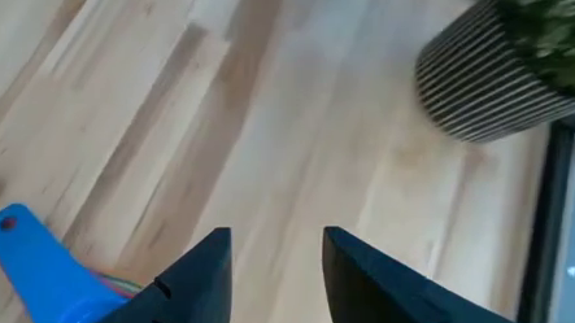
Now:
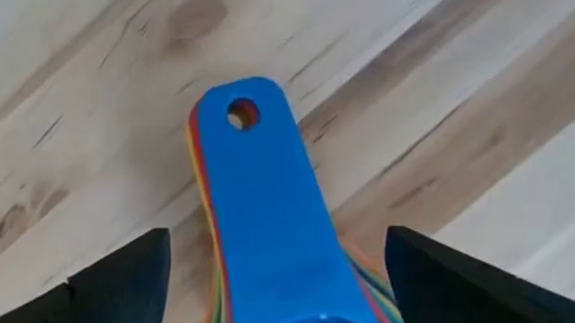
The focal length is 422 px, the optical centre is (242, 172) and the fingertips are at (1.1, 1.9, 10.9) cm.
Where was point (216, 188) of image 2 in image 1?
[6, 265]
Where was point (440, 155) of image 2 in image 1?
[163, 207]
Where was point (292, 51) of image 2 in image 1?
[51, 190]
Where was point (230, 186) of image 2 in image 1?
[13, 260]
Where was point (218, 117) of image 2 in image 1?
out of view
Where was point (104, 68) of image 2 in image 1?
out of view
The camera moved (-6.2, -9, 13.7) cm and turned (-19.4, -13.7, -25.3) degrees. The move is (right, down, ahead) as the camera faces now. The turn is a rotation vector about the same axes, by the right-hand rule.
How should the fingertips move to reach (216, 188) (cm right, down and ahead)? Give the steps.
Match in image 1: (6, 265)
Lens distortion: small
Corrected for the turn = (6, 265) rotated by (19.4, 13.7, 25.3) degrees = (134, 42)
Parallax in y = 42 − 188 = -146 px
Pixels from centre = 42 − 172 = -130 px
Depth = (focal length × move down − pixels from centre × move ahead) ÷ parallax = (422 × (-9) − (-130) × 13.7) ÷ (-146) = (-3798 − (-1781)) ÷ (-146) = -2017 ÷ (-146) = 13.8 cm
Right of the camera = (x − centre x) × depth ÷ focal length = (216 − 242) × 13.8 ÷ 422 = -0.9 cm
Down from the camera = (y − centre y) × depth ÷ focal length = (188 − 172) × 13.8 ÷ 422 = 0.5 cm
From the fingertips = (right, down, depth) − fingertips = (-0.9, 0.5, 13.8) − (1.1, 1.9, 10.9) = (-2.0, -1.4, 2.9) cm
Between the fingers? no
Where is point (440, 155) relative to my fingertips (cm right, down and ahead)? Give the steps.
Match in image 1: (163, 207)
Lens distortion: small
Corrected for the turn = (163, 207) rotated by (19.4, 13.7, 25.3) degrees = (286, 50)
Parallax in x = 286 − 440 = -154 px
Pixels from centre = 286 − 242 = 44 px
Depth = (focal length × move right − pixels from centre × move ahead) ÷ parallax = (422 × (-6.2) − 44 × 13.7) ÷ (-154) = (-2616.4 − 602.8) ÷ (-154) = -3219.2 ÷ (-154) = 20.9 cm
Right of the camera = (x − centre x) × depth ÷ focal length = (440 − 242) × 20.9 ÷ 422 = 9.8 cm
Down from the camera = (y − centre y) × depth ÷ focal length = (155 − 172) × 20.9 ÷ 422 = -0.8 cm
From the fingertips = (right, down, depth) − fingertips = (9.8, -0.8, 20.9) − (1.1, 1.9, 10.9) = (8.7, -2.7, 10.0) cm
Between the fingers? no
